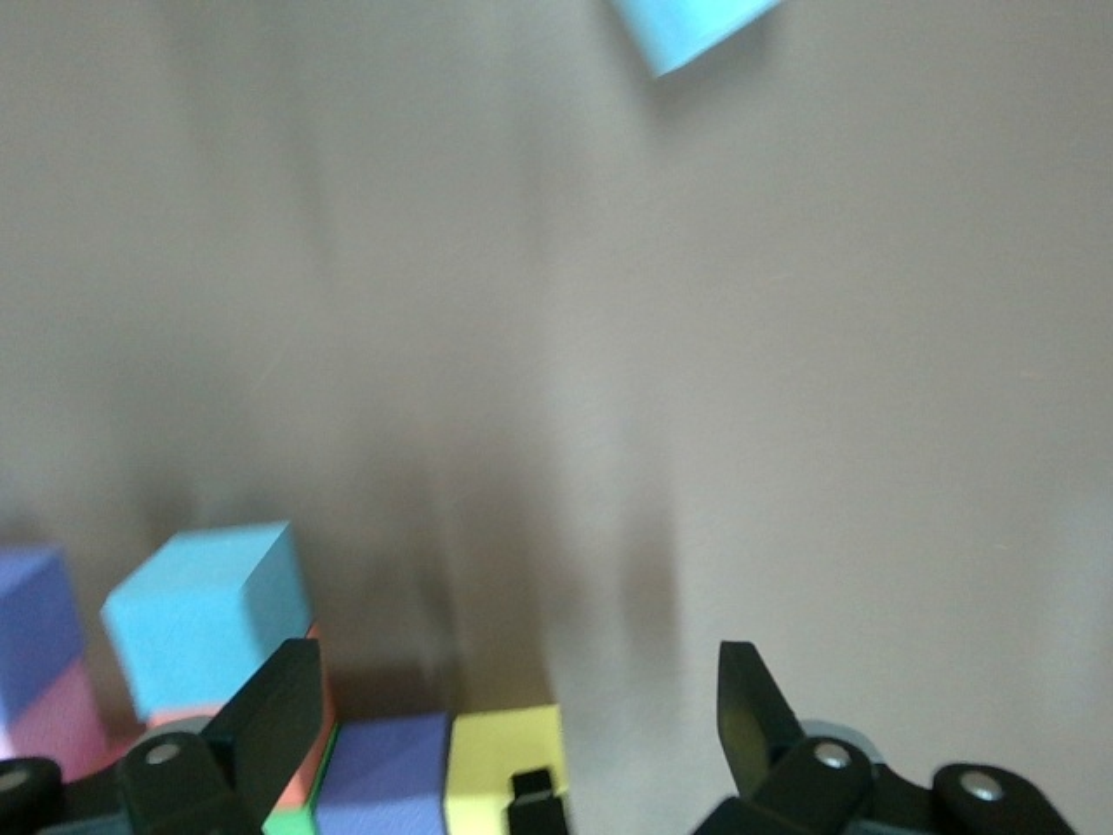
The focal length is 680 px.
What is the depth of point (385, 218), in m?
0.307
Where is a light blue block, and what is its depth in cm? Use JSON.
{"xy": [673, 30], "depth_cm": 26.7}
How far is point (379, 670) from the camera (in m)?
0.371
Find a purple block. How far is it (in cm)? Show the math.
Position in the image: (40, 627)
Endpoints: (41, 547), (41, 694)
Span in pixels = 694 − 547 = 147 px
True span ≈ 7.1 cm
Depth = focal length × true span ÷ span in pixels = 680 × 7.1 ÷ 147 = 32.8 cm
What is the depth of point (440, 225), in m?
0.309
